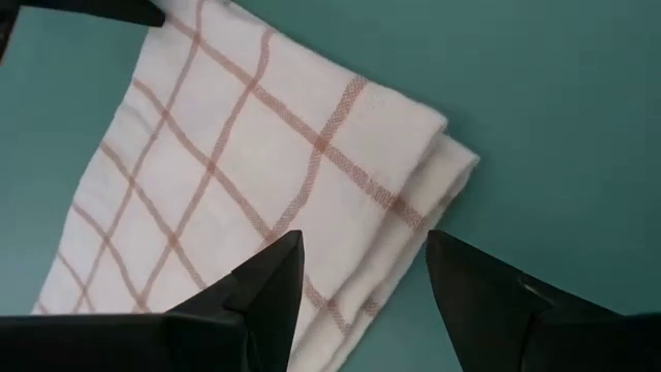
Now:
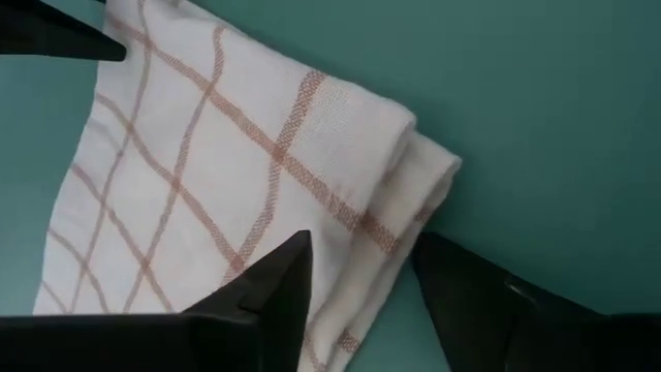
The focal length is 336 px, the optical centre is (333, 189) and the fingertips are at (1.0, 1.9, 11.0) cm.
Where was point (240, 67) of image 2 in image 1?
[286, 68]
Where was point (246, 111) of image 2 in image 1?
[290, 105]
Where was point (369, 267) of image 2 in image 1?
[396, 241]
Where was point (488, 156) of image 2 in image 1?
[500, 154]
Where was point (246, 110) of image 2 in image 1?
[290, 104]
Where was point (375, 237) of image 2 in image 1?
[404, 216]
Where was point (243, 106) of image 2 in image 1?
[287, 102]
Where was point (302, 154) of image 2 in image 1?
[343, 145]
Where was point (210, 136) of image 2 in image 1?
[252, 126]
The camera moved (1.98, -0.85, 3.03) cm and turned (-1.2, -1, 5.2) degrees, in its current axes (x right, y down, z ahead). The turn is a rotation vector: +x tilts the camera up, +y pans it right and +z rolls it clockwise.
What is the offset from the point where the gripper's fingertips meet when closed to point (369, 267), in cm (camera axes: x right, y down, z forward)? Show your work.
In image 1: (396, 241)
Lens distortion: small
Corrected for the turn = (396, 241) rotated by (1.2, 1, -5.2) degrees = (406, 228)
Parallax in y = 228 - 267 = -39 px
Pixels from centre = 228 - 189 = 39 px
Depth = (focal length * move down - pixels from centre * move ahead) / parallax = (336 * (-0.85) - 39 * 3.03) / (-39) = (-285.6 - 118.17) / (-39) = -403.77 / (-39) = 10.4 cm
Right of the camera = (x - centre x) * depth / focal length = (369 - 333) * 10.4 / 336 = 1.1 cm
Down from the camera = (y - centre y) * depth / focal length = (267 - 189) * 10.4 / 336 = 2.4 cm
From the fingertips = (right, down, depth) - fingertips = (1.1, 2.4, 10.4) - (1.0, 1.9, 11.0) = (0.1, 0.5, -0.6) cm
Is that point where the fingertips would close? yes
